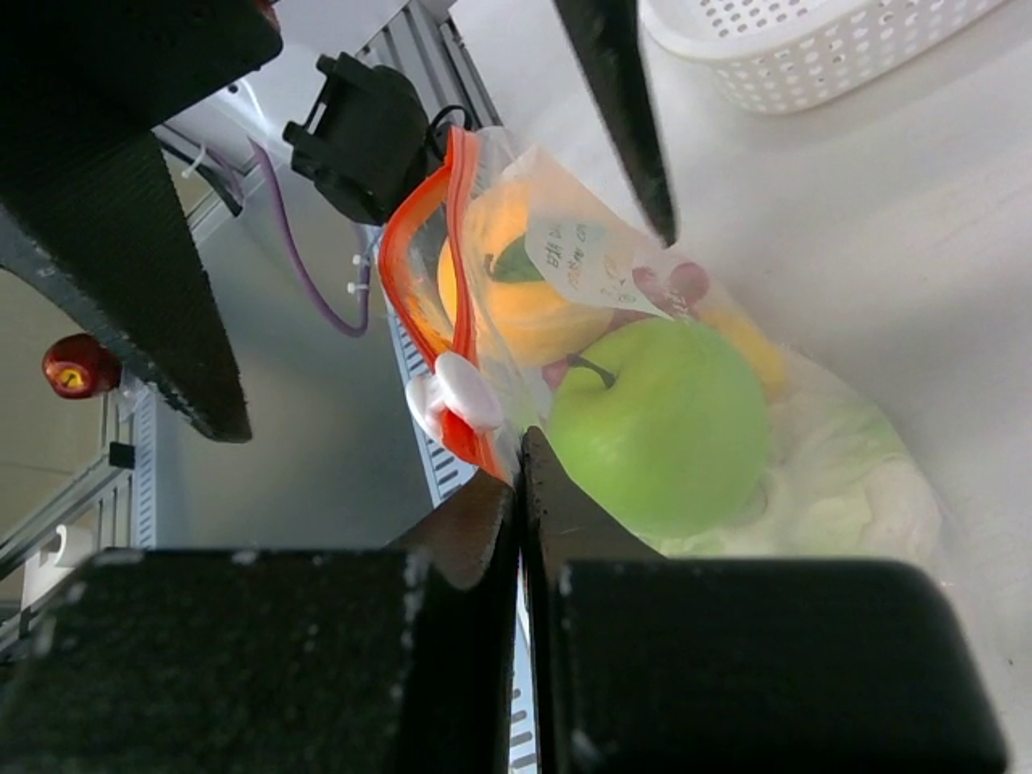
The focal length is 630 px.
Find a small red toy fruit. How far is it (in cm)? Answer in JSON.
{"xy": [73, 365], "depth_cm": 70.1}
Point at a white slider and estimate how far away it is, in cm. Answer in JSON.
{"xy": [460, 392], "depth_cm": 11.2}
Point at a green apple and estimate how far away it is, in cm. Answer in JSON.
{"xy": [661, 428], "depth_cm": 22.0}
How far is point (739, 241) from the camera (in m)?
0.37
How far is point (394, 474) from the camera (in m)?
0.46
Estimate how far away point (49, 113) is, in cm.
11.4
